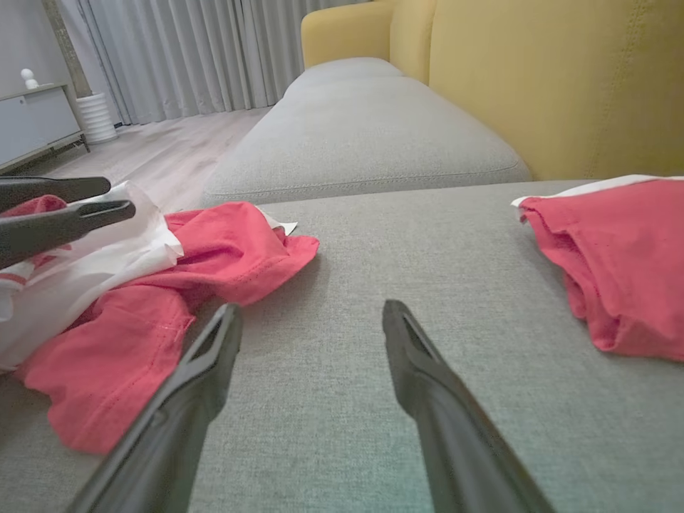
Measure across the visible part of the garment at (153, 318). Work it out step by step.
Physical size ≈ 16.5 cm
Opposite edges: (48, 417), (263, 215)
Size in the image = √((263 − 48)² + (417 − 215)²) = 295 px
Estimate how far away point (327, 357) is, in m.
0.190
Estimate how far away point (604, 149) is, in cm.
45.4
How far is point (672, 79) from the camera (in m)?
0.384
